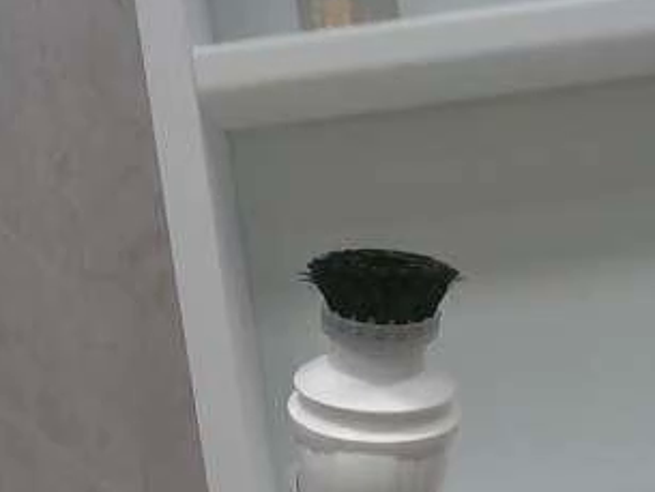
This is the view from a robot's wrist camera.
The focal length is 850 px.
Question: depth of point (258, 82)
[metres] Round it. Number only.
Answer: 0.32

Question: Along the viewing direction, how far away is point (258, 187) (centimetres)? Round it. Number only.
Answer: 41

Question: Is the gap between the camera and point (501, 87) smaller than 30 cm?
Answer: no

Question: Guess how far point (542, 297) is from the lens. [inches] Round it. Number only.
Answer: 16

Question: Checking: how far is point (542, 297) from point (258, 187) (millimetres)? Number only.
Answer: 145

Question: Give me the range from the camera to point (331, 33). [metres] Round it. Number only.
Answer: 0.32

